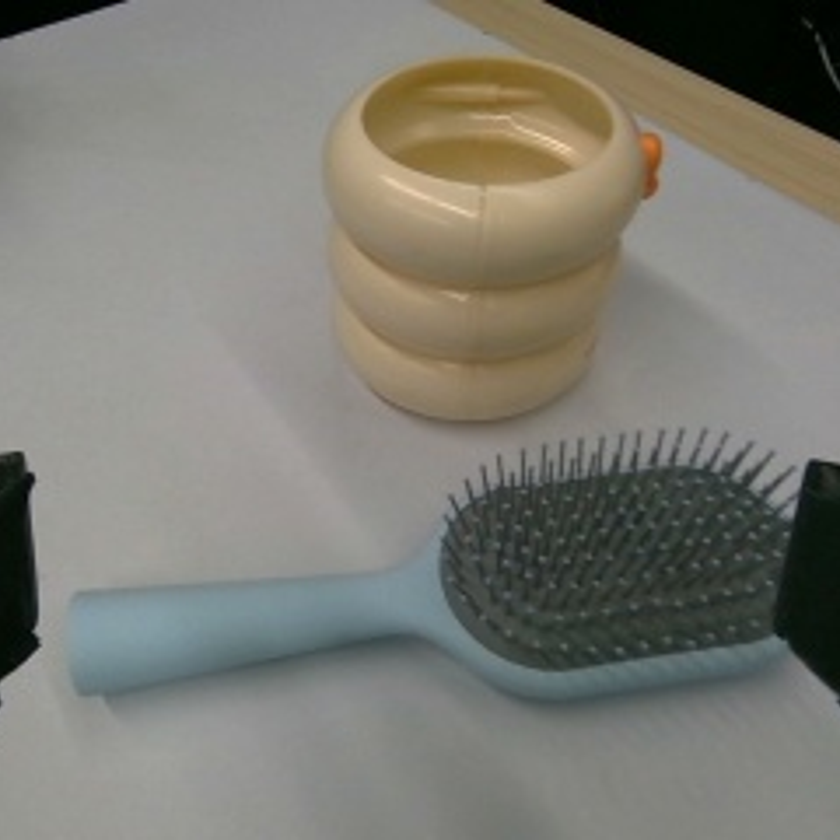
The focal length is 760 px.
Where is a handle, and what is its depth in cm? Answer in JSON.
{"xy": [162, 635], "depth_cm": 22.4}
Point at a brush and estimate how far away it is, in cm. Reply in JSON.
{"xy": [589, 586], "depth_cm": 21.5}
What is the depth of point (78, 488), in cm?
27.8
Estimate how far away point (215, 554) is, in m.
0.257
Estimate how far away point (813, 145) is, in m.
0.420
